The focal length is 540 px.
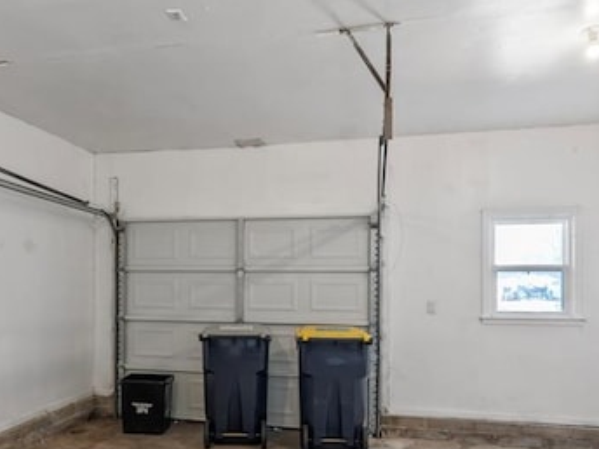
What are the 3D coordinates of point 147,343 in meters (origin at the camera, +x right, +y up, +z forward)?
(-1.57, -1.22, 5.27)

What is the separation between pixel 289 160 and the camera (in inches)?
208

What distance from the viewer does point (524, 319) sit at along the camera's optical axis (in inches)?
191

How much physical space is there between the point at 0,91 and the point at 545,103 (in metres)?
3.97

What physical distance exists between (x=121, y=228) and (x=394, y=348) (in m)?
2.96

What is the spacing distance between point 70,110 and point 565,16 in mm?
3330

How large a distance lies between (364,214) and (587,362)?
2.26 m

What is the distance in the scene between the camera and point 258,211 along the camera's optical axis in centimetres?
527

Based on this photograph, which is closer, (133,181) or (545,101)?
(545,101)

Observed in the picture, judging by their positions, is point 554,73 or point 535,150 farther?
point 535,150

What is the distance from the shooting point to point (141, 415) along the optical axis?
4.67 metres

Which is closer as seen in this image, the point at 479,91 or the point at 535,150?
the point at 479,91

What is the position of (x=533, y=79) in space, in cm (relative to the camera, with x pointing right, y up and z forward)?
(150, 93, 383)

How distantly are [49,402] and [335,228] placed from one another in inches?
121

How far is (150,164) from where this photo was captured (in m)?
5.46

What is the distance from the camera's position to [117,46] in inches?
119

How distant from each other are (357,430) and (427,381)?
97 centimetres

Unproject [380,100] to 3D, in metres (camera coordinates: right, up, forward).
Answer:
(0.57, 0.90, 4.16)

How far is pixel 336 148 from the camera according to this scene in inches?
206

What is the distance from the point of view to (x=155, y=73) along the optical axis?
3476 mm

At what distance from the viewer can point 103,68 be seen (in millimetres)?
3349
